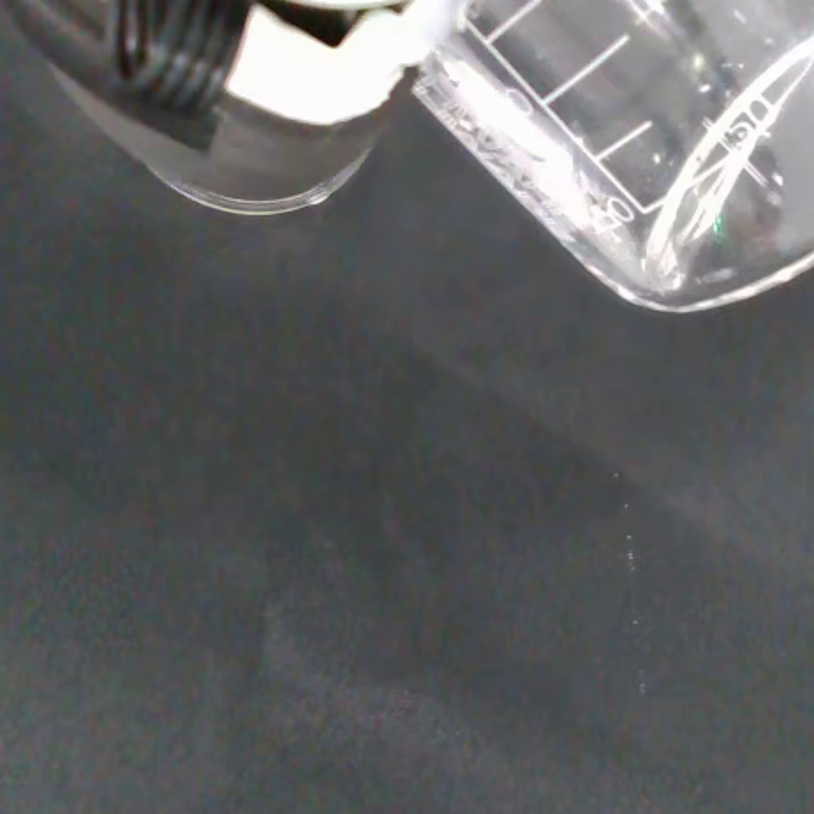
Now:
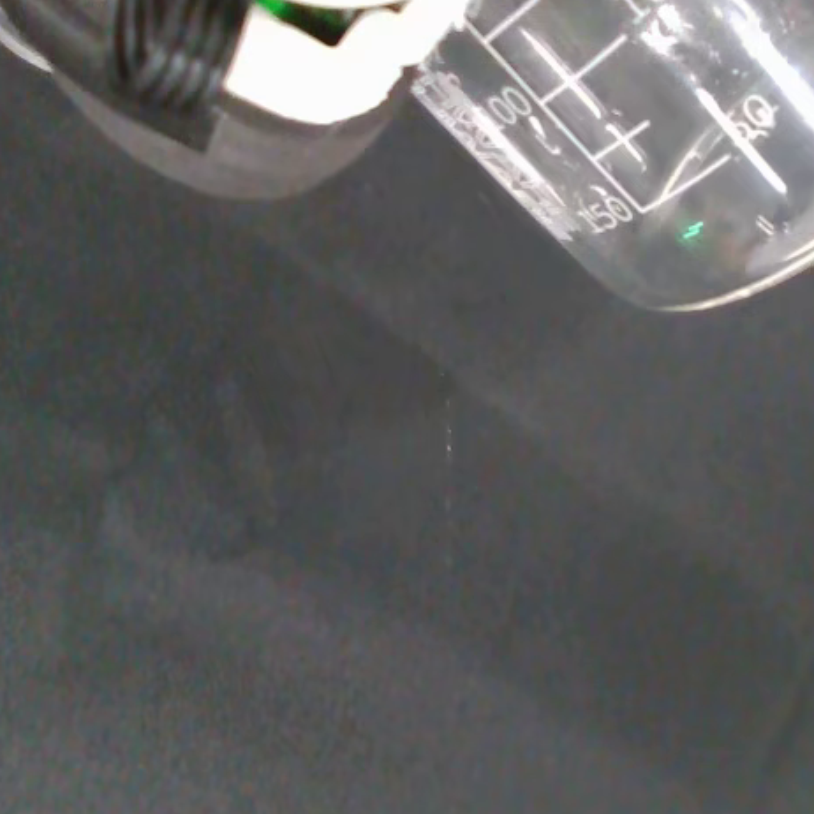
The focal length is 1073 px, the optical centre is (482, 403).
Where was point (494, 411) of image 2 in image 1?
[679, 516]
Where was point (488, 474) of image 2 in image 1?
[679, 588]
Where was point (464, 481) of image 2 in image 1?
[651, 596]
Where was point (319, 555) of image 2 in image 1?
[493, 679]
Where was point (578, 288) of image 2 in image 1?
[764, 379]
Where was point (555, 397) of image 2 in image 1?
[750, 499]
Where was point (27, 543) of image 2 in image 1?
[188, 664]
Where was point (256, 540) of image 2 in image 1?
[422, 661]
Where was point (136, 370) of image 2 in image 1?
[294, 484]
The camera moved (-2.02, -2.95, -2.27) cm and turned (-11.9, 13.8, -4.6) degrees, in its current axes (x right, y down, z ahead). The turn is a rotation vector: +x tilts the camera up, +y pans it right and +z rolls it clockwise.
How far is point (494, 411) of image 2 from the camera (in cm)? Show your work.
In image 1: (679, 516)
Lens distortion: small
With the camera's turn undone = (679, 516) rotated by (11.9, -13.8, 4.6) degrees = (417, 296)
Disparity in y = 296 − 411 = -115 px
Pixels from centre = 296 − 403 = -107 px
Depth = (focal length × move down − pixels from centre × move ahead) / disparity = (1073 × (-2.95) − (-107) × (-2.27)) / (-115) = (-3165.35 − 242.89) / (-115) = -3408.24 / (-115) = 29.6 cm
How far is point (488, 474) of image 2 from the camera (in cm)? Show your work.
In image 1: (679, 588)
Lens distortion: small
With the camera's turn undone = (679, 588) rotated by (11.9, -13.8, 4.6) degrees = (411, 366)
Disparity in y = 366 − 474 = -108 px
Pixels from centre = 366 − 403 = -37 px
Depth = (focal length × move down − pixels from centre × move ahead) / disparity = (1073 × (-2.95) − (-37) × (-2.27)) / (-108) = (-3165.35 − 83.99) / (-108) = -3249.34 / (-108) = 30.1 cm
